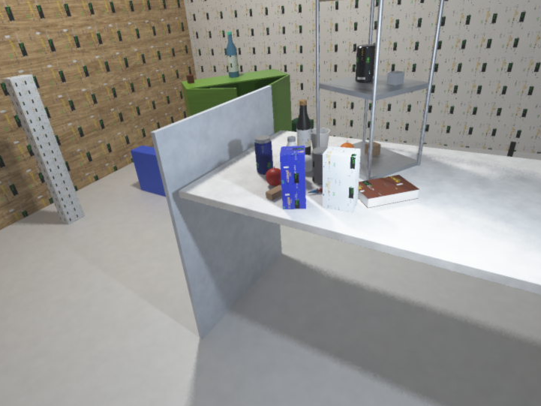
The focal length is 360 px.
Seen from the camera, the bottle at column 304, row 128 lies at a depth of 4.9 feet.
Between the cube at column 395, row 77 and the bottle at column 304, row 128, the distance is 1.3 feet.
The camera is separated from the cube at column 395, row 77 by 4.0 feet.
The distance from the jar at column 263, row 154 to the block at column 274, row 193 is 0.7 feet.
